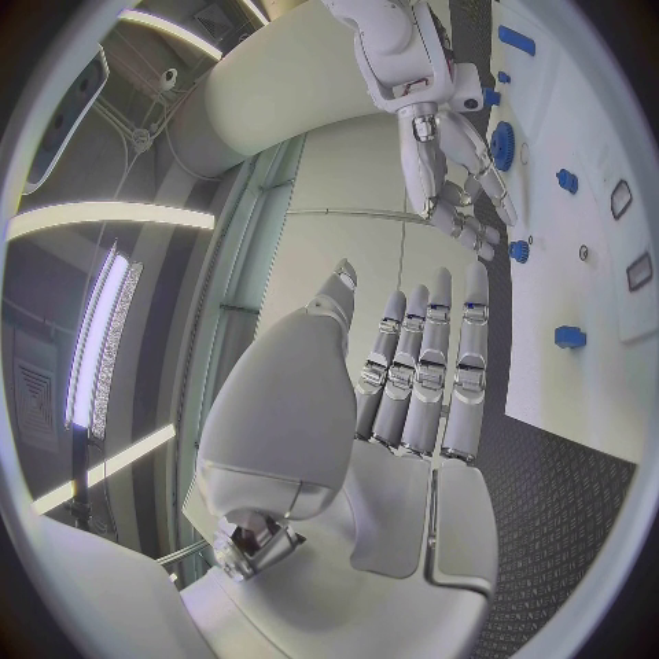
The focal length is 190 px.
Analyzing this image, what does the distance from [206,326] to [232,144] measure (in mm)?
1452

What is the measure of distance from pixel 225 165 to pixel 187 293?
1191mm

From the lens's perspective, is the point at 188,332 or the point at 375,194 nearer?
the point at 375,194

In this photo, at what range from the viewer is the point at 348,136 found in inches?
47.95

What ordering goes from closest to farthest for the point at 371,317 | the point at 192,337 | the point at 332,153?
the point at 371,317 < the point at 332,153 < the point at 192,337

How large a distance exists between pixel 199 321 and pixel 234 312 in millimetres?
360

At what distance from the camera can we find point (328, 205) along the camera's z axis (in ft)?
3.823

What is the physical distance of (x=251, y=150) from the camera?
54.13 inches

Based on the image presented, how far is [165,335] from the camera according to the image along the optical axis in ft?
4.863

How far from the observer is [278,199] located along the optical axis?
5.664 feet

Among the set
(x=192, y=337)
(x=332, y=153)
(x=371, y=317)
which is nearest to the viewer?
(x=371, y=317)

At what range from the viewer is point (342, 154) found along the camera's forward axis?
3.948ft

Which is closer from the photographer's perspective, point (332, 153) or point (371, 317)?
point (371, 317)

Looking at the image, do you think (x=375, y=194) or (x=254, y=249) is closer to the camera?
(x=375, y=194)

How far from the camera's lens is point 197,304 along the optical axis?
1513mm

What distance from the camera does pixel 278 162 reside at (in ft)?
6.026

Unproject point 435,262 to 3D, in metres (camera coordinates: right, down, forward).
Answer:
(0.562, -0.303, 0.893)

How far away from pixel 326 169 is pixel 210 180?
5.447ft

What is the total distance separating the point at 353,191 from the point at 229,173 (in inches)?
62.43

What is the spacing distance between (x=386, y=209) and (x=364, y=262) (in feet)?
1.074

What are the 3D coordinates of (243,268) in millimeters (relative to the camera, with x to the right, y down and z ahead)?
(-920, -534, 1761)

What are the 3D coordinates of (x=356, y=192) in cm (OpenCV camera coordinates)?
(16.0, -75.2, 111.2)

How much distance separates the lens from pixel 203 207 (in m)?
1.697
